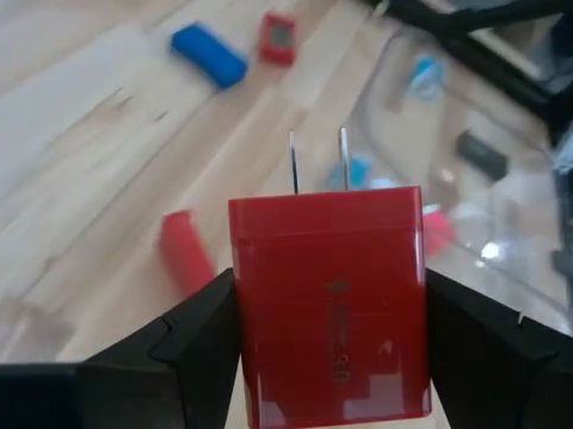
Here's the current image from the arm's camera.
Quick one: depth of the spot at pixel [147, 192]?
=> 0.261m
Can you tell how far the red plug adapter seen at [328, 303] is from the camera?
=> 0.088m
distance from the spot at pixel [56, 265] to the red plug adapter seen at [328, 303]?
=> 0.187m
